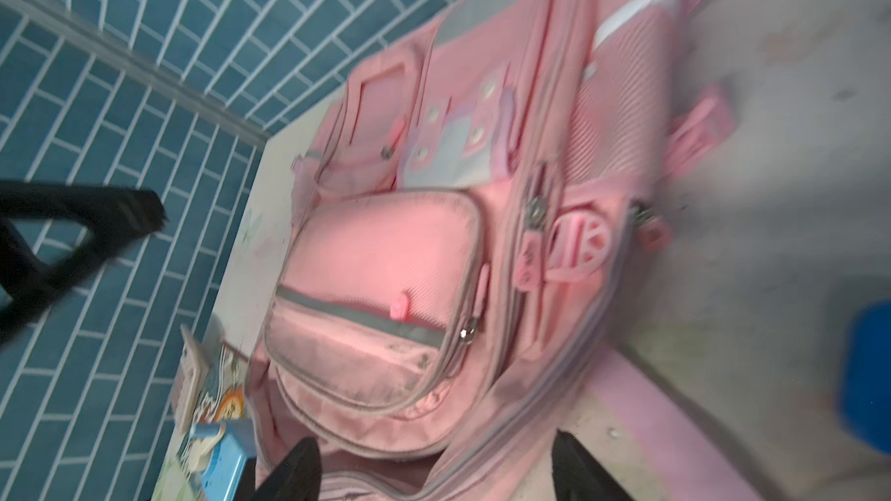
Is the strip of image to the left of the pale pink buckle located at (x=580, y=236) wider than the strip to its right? yes
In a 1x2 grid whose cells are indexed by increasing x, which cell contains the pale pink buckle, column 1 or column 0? column 1
